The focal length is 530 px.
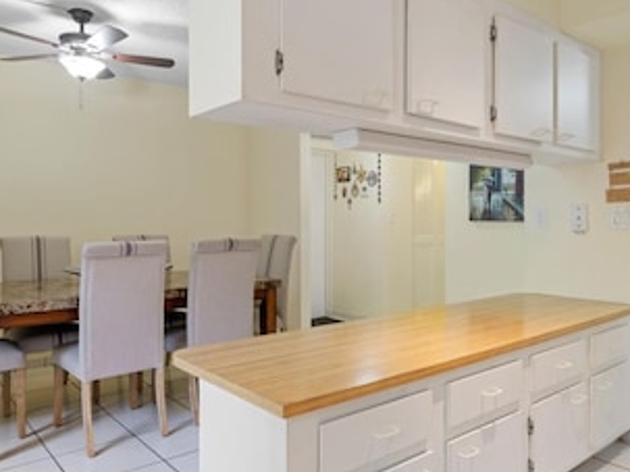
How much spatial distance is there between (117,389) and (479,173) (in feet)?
9.54

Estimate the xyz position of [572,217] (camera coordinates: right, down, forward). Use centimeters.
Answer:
(144, -11, 291)

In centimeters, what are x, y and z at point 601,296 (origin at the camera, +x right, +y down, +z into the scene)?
(152, 32, 277)

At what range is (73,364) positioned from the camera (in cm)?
283

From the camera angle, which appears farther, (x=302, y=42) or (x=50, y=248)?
(x=50, y=248)

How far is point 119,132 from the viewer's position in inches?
184

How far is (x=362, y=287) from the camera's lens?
233 inches

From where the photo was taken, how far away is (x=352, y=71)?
5.67 feet

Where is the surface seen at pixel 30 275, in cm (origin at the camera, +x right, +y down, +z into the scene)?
(-201, 28, 383)

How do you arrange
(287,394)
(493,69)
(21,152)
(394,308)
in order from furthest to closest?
(394,308) → (21,152) → (493,69) → (287,394)

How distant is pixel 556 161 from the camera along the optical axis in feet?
9.31

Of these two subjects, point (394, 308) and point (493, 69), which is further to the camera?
point (394, 308)

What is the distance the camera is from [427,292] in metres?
5.64

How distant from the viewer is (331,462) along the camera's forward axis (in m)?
1.35

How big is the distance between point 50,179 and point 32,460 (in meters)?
2.43

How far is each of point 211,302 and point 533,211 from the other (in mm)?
1951

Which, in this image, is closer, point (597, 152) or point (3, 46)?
point (597, 152)

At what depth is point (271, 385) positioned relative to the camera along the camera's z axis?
1.38 m

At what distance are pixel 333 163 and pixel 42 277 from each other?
350 cm

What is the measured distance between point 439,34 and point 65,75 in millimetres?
3490

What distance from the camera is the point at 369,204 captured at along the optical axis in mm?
5915

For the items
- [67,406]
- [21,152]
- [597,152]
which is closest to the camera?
[597,152]

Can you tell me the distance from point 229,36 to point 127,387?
303 centimetres
